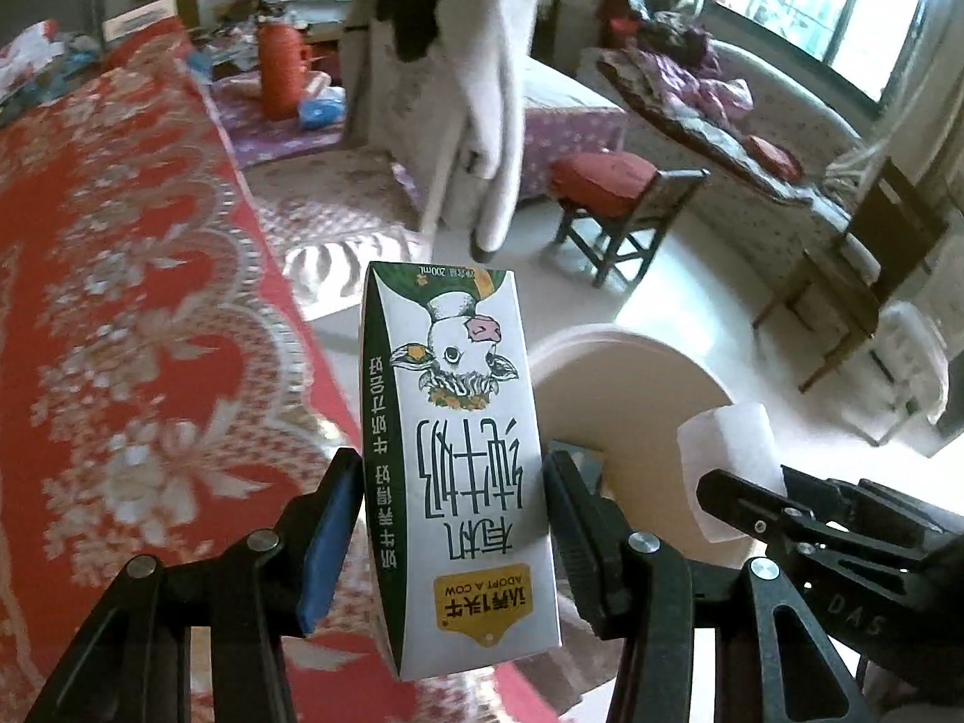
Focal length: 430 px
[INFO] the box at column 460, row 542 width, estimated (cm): 4.6
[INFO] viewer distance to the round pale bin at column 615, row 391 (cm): 42.4
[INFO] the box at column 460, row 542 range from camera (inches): 3.9
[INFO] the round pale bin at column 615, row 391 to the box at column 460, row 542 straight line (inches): 14.3
